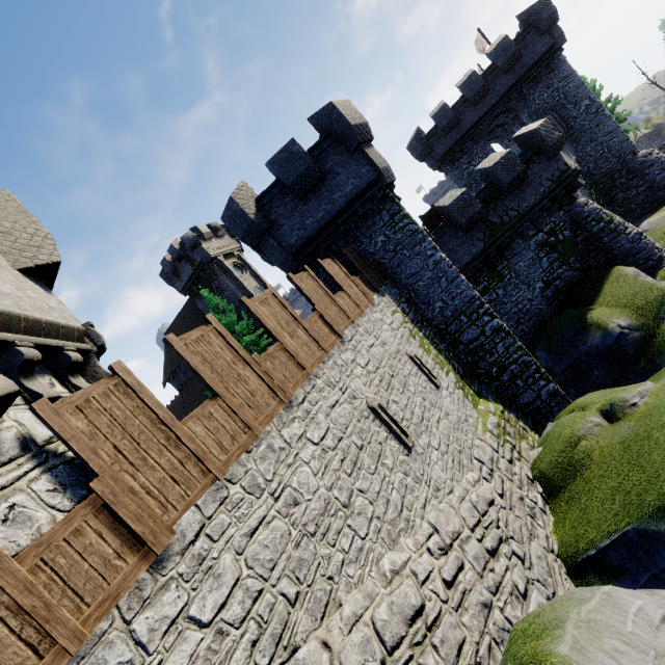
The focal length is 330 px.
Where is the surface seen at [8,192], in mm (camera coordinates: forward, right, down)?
(6434, -6263, -2704)

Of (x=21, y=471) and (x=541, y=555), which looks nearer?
(x=21, y=471)

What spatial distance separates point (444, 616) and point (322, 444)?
3374 millimetres

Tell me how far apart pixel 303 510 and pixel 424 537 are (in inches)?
114

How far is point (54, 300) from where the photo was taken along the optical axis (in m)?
6.15

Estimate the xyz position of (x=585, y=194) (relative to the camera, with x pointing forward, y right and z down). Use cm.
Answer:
(2133, 1623, -883)

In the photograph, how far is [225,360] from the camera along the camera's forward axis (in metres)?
5.93

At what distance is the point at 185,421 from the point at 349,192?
36.7 feet

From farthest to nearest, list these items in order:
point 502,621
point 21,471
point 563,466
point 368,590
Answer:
point 563,466 → point 502,621 → point 368,590 → point 21,471

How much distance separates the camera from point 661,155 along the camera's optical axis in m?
22.5

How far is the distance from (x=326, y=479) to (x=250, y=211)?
1053cm

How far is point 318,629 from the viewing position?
4.45 metres

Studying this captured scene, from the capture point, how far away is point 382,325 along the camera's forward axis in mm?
10969

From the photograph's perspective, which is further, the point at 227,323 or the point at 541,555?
the point at 227,323

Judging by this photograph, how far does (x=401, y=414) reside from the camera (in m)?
8.75

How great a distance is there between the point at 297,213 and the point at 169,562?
39.4 feet

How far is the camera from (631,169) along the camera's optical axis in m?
23.4

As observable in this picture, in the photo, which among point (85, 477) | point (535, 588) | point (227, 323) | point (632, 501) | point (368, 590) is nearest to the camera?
point (85, 477)

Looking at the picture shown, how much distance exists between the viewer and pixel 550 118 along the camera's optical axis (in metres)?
19.5

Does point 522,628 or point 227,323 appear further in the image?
point 227,323

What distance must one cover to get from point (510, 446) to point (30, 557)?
40.5 ft

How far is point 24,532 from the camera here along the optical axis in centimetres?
322

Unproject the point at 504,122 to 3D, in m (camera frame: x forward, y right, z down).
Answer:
(31.52, 16.30, -19.94)
